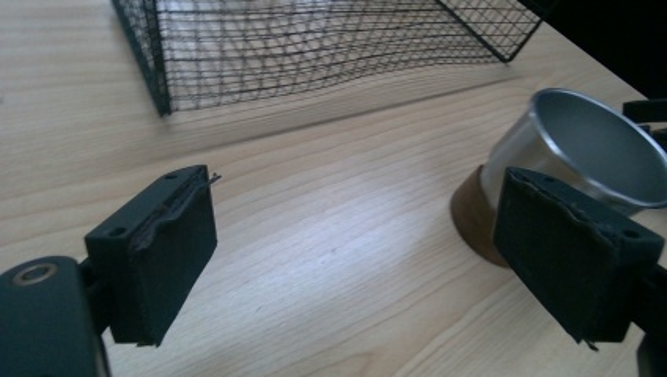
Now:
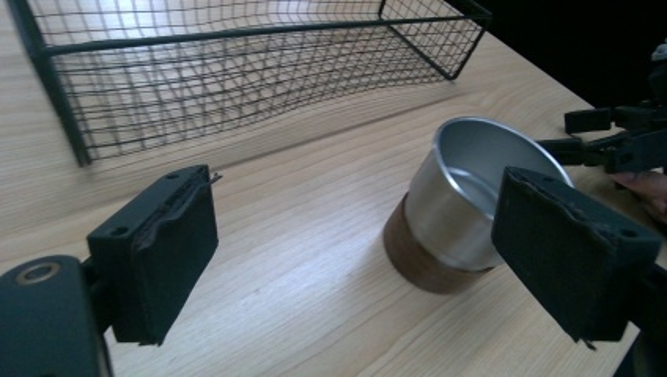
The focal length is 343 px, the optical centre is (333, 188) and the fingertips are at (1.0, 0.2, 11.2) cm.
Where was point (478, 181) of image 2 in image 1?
[563, 155]
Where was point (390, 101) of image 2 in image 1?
[448, 78]
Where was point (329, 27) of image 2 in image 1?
out of view
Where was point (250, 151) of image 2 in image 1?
[317, 116]
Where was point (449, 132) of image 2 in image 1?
[543, 102]
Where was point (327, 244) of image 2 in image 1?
[398, 211]
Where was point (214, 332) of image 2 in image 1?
[295, 286]
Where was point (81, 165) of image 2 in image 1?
[160, 116]
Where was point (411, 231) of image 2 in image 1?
[488, 203]
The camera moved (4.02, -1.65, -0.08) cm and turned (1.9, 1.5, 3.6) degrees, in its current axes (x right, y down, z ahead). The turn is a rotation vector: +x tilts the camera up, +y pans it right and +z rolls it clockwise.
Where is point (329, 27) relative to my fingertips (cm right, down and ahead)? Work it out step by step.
In image 1: out of view, so can't triangulate
Depth by eye ≈ 22.5 cm
Right of the camera = (x − centre x) × depth ÷ focal length = (329 − 333) × 22.5 ÷ 343 = -0.3 cm
Down from the camera = (y − centre y) × depth ÷ focal length = (27 − 188) × 22.5 ÷ 343 = -10.6 cm
From the fingertips = (right, down, depth) − fingertips = (-0.3, -10.6, 22.5) − (1.0, 0.2, 11.2) = (-1.3, -10.8, 11.3) cm
Would the fingertips close on that exact spot? no
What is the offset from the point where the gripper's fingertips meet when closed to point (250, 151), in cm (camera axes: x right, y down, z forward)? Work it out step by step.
In image 1: (317, 116)
Lens distortion: small
Without the rotation = (317, 116) rotated by (-1.9, -1.5, -3.6) degrees = (304, 129)
Parallax in x = 304 − 250 = 54 px
Pixels from centre = 304 − 333 = -29 px
Depth = (focal length × move right − pixels from centre × move ahead) ÷ parallax = (343 × 4.02 − (-29) × (-0.08)) ÷ 54 = (1378.86 − 2.32) ÷ 54 = 1376.54 ÷ 54 = 25.5 cm
Right of the camera = (x − centre x) × depth ÷ focal length = (250 − 333) × 25.5 ÷ 343 = -6.2 cm
Down from the camera = (y − centre y) × depth ÷ focal length = (151 − 188) × 25.5 ÷ 343 = -2.8 cm
From the fingertips = (right, down, depth) − fingertips = (-6.2, -2.8, 25.5) − (1.0, 0.2, 11.2) = (-7.2, -3.0, 14.3) cm
Would the fingertips close on that exact spot? no
